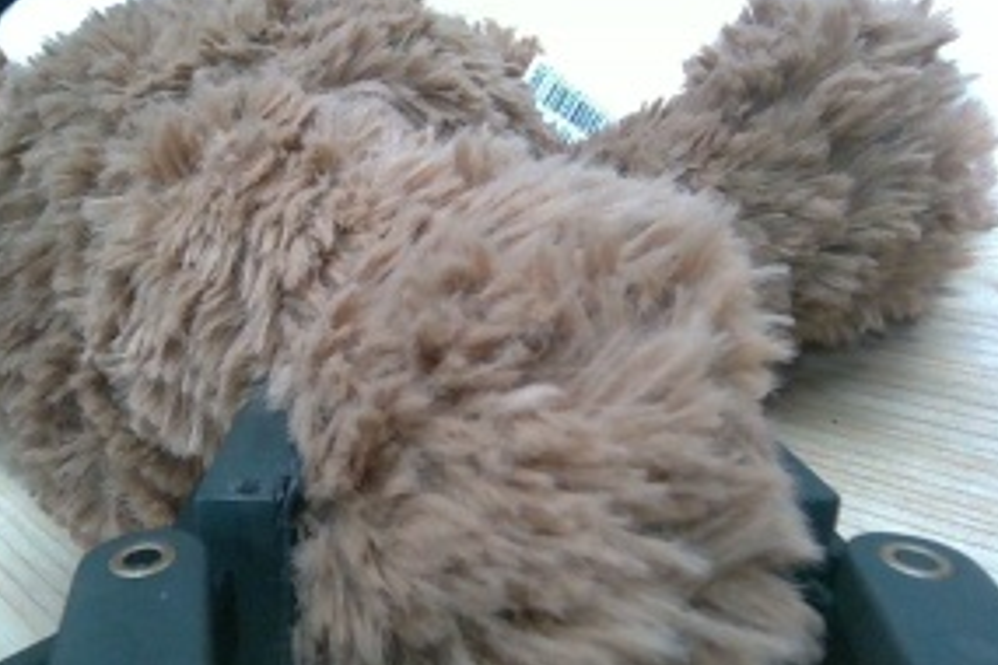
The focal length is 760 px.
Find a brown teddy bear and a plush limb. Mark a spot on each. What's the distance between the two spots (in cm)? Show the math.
Brown teddy bear: at (264, 194), depth ≈ 9.5 cm
Plush limb: at (828, 127), depth ≈ 13.7 cm
Gap in the image plane ≈ 9.6 cm
Depth gap = 13.7 − 9.5 = 4.2 cm
Total distance = √(gap in the image plane² + depth gap²) = √(9.6² + 4.2²) = 10.5 cm
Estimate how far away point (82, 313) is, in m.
0.113
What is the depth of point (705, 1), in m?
0.322
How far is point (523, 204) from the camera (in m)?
0.083
